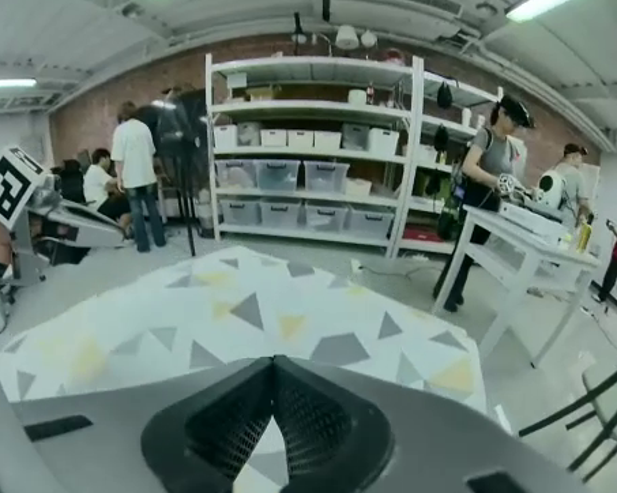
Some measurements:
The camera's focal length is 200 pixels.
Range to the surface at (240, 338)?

302mm or so.

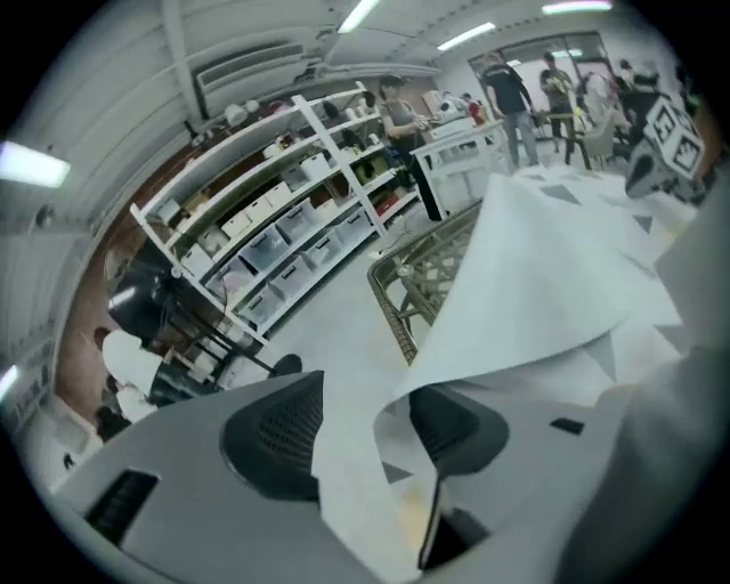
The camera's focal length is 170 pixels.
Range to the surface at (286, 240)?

1756mm or so.

